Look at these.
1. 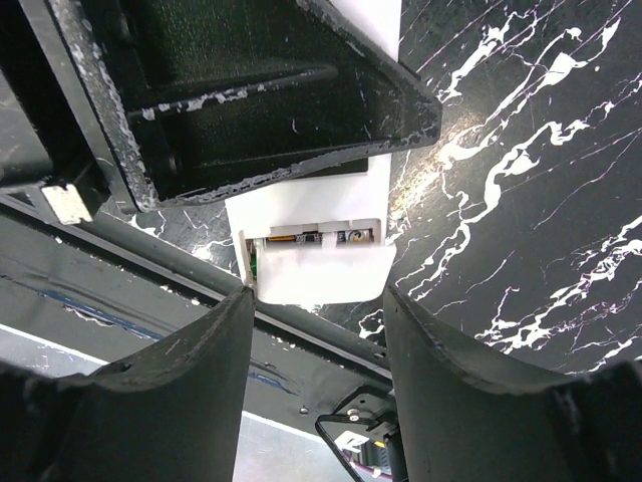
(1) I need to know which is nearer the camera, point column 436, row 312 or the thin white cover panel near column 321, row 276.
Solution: The closer one is the thin white cover panel near column 321, row 276.
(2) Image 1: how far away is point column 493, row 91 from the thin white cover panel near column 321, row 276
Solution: Best guess: 17.9 centimeters.
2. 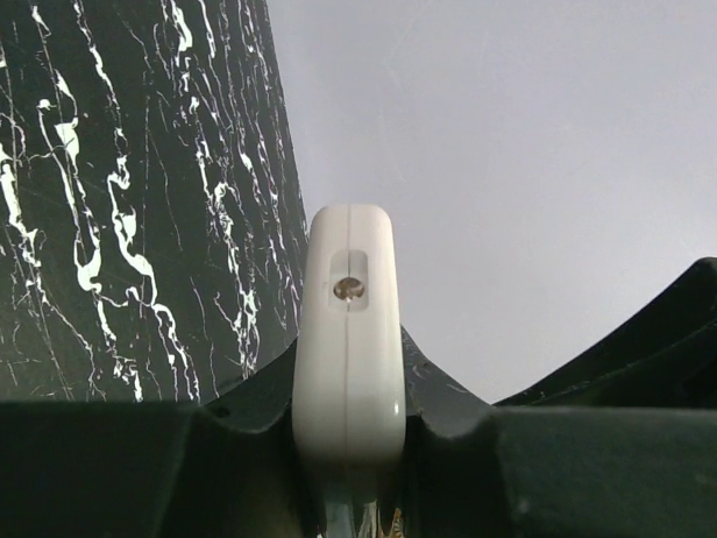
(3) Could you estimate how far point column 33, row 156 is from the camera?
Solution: 22.6 centimeters, roughly.
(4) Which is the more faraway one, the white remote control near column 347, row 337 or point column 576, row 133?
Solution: Point column 576, row 133, I'd say.
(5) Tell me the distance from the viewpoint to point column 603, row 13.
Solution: I'd estimate 60.8 centimeters.
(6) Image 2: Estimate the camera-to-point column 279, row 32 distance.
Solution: The depth is 64.4 centimeters.
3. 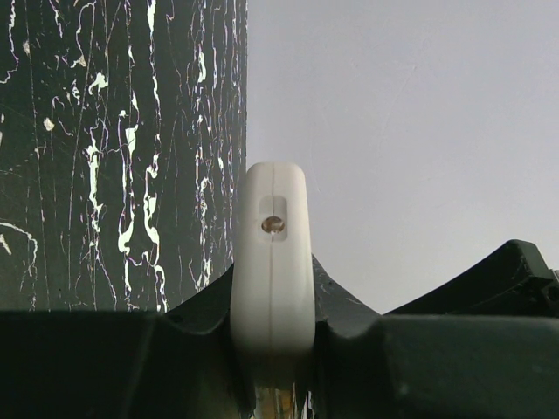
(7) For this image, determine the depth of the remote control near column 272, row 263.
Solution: Looks like 7.6 centimeters.
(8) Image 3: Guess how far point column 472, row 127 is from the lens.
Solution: 68.7 centimeters, roughly.
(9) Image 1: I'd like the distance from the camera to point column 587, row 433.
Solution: Close to 4.1 centimeters.
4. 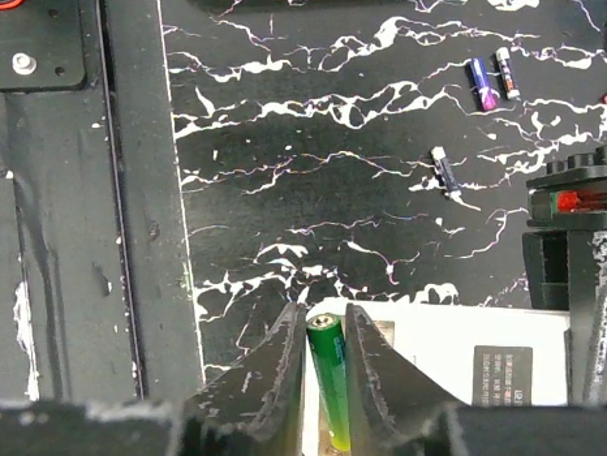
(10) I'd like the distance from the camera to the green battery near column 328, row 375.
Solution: Depth: 13.7 centimeters.
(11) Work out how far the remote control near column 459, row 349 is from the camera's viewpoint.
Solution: 14.3 centimeters.
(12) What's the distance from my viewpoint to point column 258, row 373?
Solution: Estimated at 9.2 centimeters.
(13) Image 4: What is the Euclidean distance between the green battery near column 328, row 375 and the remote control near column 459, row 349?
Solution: Straight line: 3.9 centimeters.
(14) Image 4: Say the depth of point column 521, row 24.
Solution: 44.7 centimeters from the camera.
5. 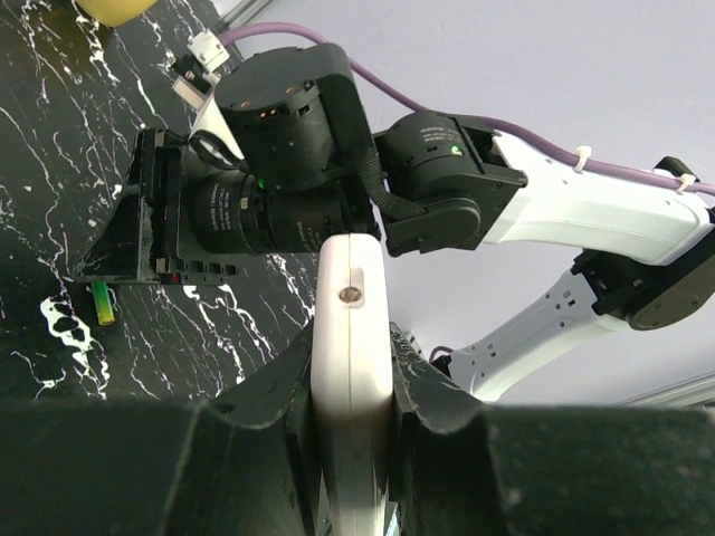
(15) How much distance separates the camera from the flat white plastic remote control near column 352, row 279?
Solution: Around 10.2 centimeters.
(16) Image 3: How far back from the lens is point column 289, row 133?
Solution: Somewhere near 72.2 centimeters.
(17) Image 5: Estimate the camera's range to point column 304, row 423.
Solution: It's 7.9 centimeters away.
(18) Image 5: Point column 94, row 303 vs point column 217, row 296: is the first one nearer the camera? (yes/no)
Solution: yes
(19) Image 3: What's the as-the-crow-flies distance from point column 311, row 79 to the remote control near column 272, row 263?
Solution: Around 69.0 centimeters, point to point.
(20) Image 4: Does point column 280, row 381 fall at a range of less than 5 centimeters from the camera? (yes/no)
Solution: no
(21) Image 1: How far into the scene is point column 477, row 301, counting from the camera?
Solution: That's 34.6 centimeters.
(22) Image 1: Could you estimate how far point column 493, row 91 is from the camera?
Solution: That's 24.2 centimeters.
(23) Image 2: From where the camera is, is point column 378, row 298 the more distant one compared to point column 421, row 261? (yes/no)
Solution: no
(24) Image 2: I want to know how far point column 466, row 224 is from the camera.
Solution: Maybe 71.3 centimeters.
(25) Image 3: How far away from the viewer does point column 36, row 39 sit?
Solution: About 16.7 centimeters from the camera.
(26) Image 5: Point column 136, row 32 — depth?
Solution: Depth: 54.6 centimeters.
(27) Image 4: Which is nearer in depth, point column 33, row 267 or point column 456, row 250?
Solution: Point column 33, row 267, I think.
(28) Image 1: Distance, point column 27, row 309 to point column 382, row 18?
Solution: Approximately 38.2 centimeters.
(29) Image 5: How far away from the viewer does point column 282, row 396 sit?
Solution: It's 8.1 centimeters away.
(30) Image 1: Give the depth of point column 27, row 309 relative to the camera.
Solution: That's 33.9 centimeters.
